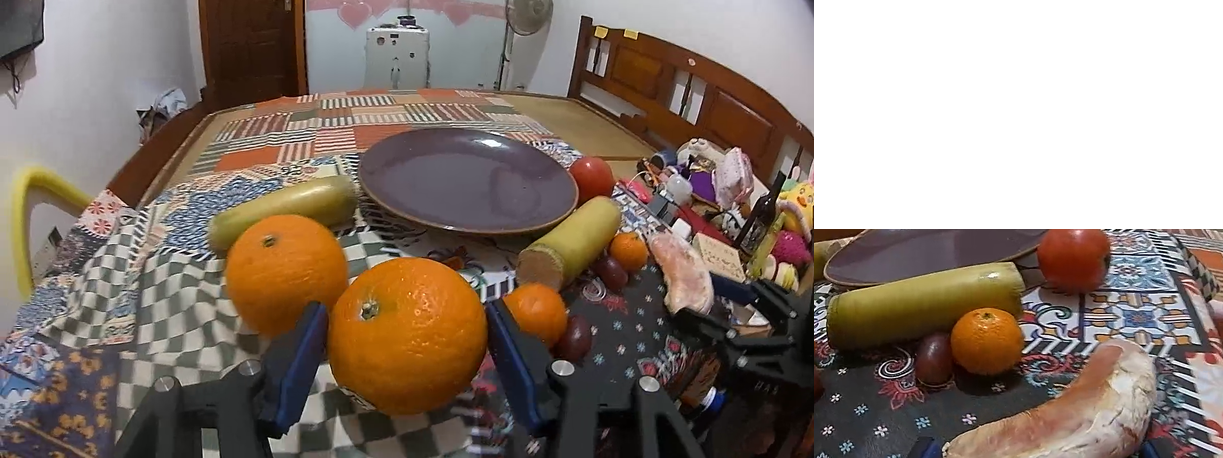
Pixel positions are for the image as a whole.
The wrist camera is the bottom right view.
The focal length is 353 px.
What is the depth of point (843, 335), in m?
0.166
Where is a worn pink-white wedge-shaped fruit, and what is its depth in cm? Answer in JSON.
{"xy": [1060, 448], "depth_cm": 10.0}
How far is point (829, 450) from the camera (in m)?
0.126
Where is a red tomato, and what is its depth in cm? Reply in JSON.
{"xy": [1074, 255], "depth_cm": 20.4}
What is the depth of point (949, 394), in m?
0.157
